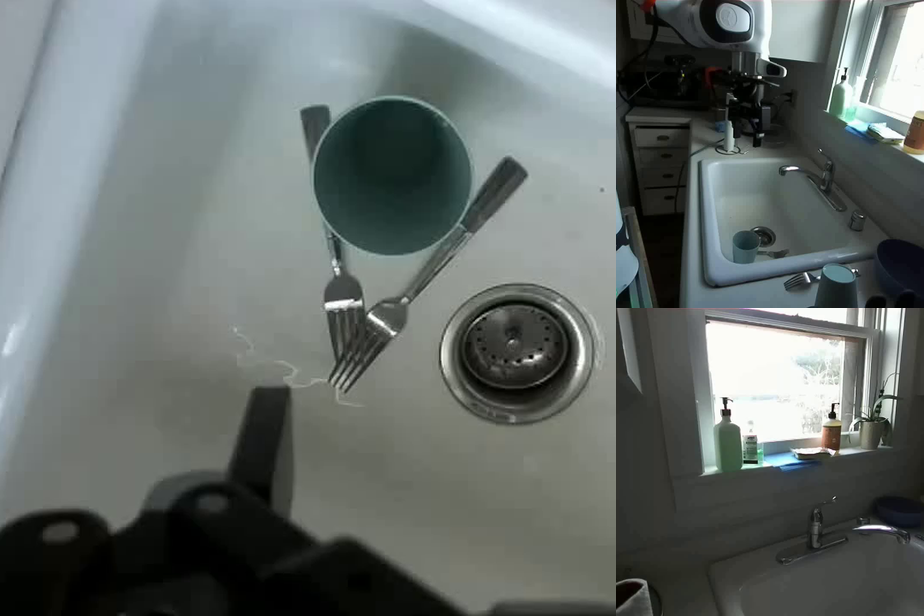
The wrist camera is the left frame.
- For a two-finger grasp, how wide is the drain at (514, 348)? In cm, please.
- 11.7 cm.
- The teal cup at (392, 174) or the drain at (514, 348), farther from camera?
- The drain.
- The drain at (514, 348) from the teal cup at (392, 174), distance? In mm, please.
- 176 mm.
